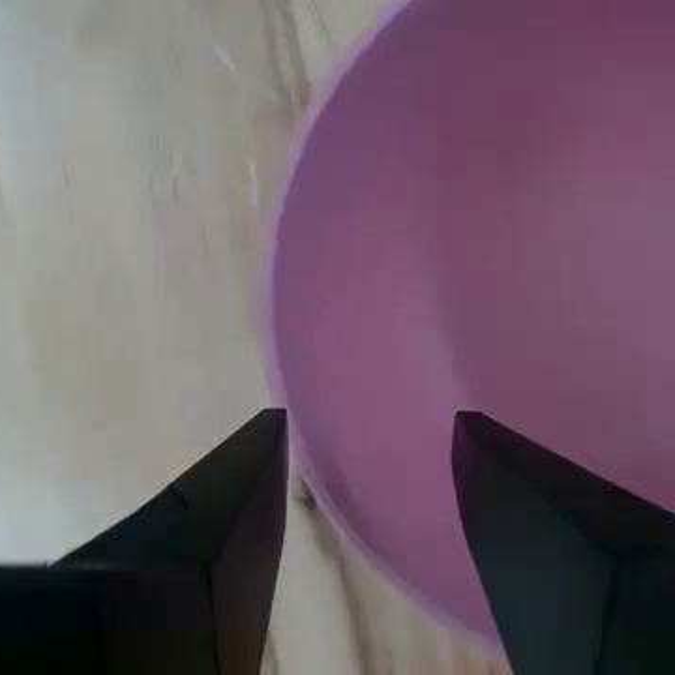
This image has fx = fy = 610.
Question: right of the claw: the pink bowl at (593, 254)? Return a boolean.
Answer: True

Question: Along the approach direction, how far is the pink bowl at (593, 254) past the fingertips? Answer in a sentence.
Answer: Counting only the direction the gripper points, the pink bowl at (593, 254) is ahead of the jaw tips by 2.8 in.

